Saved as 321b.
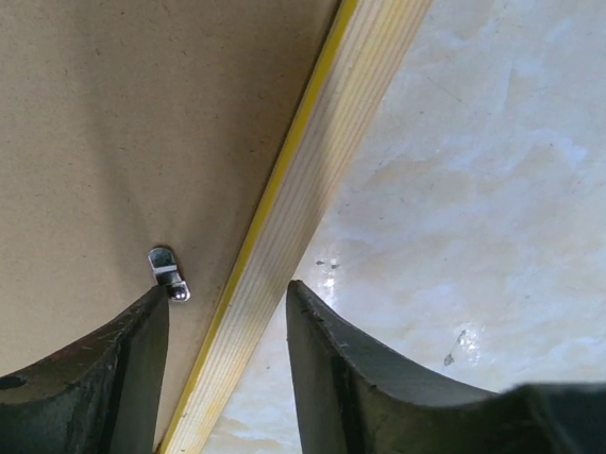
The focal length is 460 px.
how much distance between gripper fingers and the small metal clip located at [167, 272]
2.1 centimetres
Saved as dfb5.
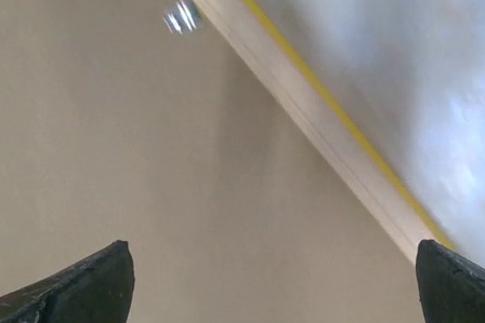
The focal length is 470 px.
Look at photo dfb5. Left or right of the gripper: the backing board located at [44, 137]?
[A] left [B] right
[A]
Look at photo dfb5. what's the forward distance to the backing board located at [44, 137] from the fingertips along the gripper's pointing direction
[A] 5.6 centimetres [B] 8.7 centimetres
[B]
